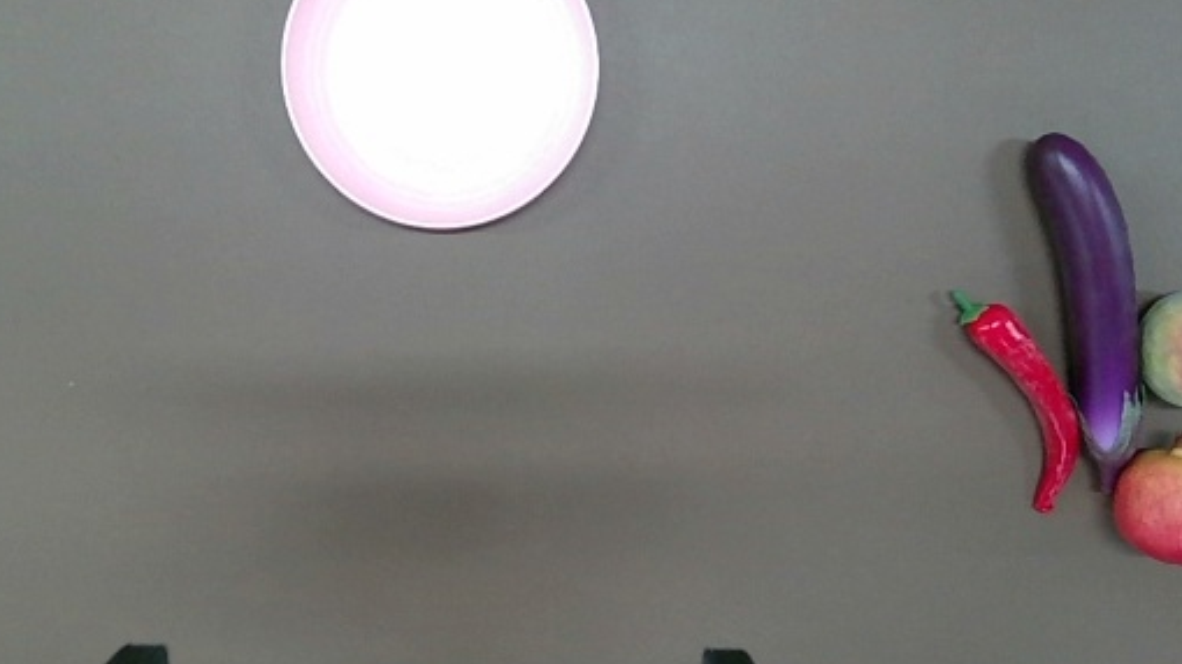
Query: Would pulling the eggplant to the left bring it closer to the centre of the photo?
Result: yes
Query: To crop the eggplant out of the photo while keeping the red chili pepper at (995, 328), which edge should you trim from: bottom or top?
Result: top
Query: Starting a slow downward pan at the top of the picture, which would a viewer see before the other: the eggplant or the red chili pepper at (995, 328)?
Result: the eggplant
